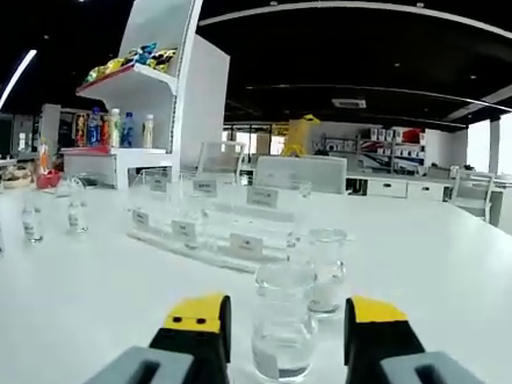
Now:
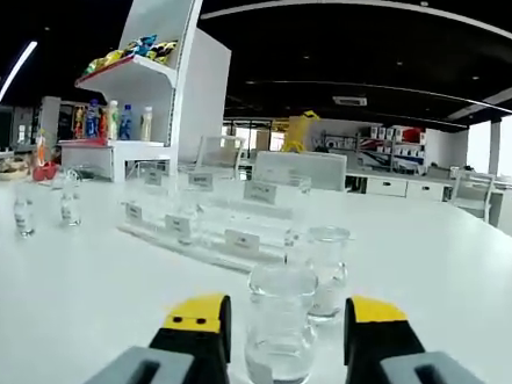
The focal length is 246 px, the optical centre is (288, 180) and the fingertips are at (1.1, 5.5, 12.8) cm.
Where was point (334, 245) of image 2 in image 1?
[333, 245]
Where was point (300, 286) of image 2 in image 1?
[301, 281]
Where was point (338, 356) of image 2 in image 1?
[338, 352]
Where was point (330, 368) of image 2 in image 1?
[330, 360]
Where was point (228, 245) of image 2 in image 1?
[232, 248]
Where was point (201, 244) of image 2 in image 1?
[207, 247]
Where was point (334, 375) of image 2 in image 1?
[334, 368]
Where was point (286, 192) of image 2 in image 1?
[287, 195]
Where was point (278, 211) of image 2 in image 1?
[279, 215]
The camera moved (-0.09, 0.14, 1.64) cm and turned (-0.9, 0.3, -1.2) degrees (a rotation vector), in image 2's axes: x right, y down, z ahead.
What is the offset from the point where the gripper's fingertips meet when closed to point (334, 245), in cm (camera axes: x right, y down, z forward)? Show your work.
In image 1: (333, 245)
Lens distortion: small
Corrected for the turn = (333, 245) rotated by (0.9, -0.3, 1.2) degrees = (330, 242)
Parallax in x = 330 - 334 = -4 px, too small to triangulate
Estimated depth ≈ 20.4 cm
Right of the camera ≈ 4.0 cm
Down from the camera ≈ 5.6 cm
From the fingertips = (right, down, depth) - fingertips = (4.0, 5.6, 20.4) - (1.1, 5.5, 12.8) = (2.9, 0.1, 7.6) cm
Between the fingers? no
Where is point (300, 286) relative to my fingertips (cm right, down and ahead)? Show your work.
In image 1: (301, 281)
Lens distortion: small
Corrected for the turn = (301, 281) rotated by (0.9, -0.3, 1.2) degrees = (298, 277)
Parallax in y = 277 - 286 = -9 px, too small to triangulate
Estimated depth ≈ 11.4 cm
Right of the camera ≈ 0.6 cm
Down from the camera ≈ 5.3 cm
From the fingertips = (right, down, depth) - fingertips = (0.6, 5.3, 11.4) - (1.1, 5.5, 12.8) = (-0.5, -0.2, -1.4) cm
Between the fingers? yes
